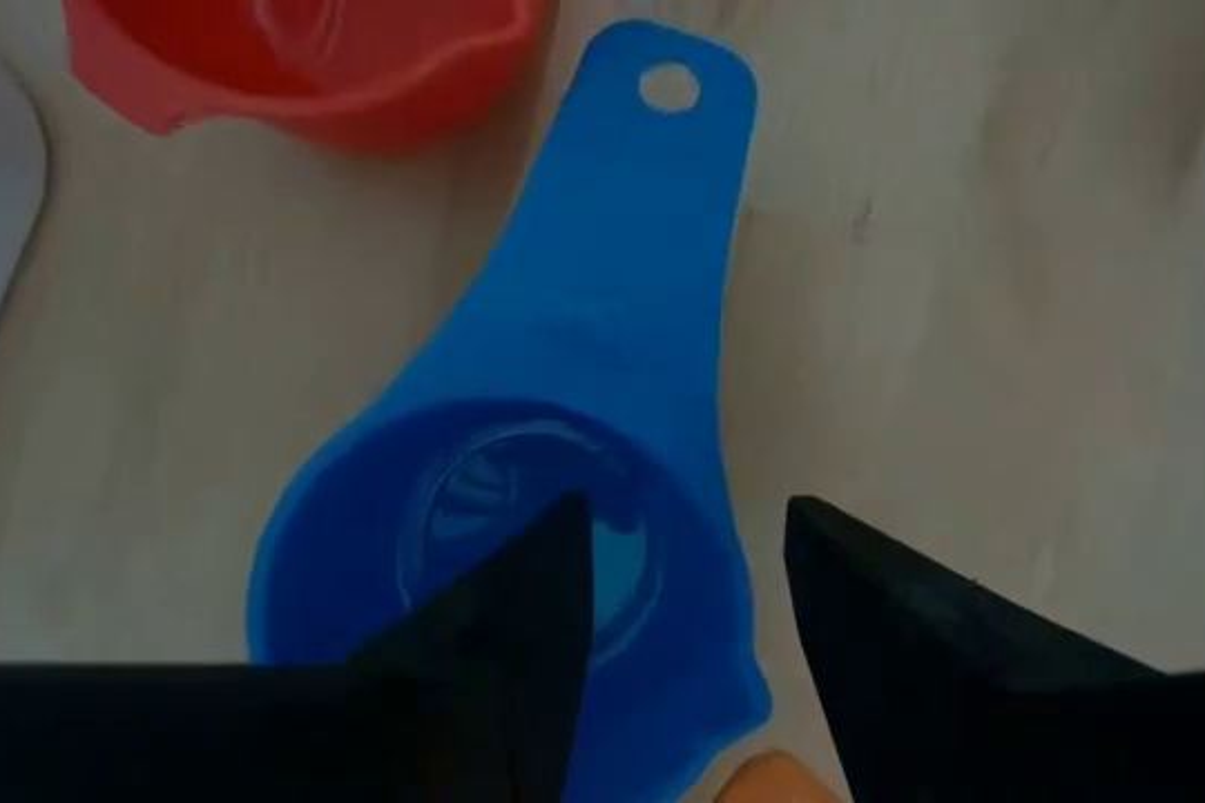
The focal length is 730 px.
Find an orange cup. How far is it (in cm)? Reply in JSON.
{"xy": [181, 63], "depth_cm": 10.7}
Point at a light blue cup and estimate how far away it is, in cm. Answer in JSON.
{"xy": [371, 523], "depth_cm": 12.1}
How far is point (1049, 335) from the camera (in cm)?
15.5
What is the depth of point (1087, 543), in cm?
16.1
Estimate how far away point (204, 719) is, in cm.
3.4
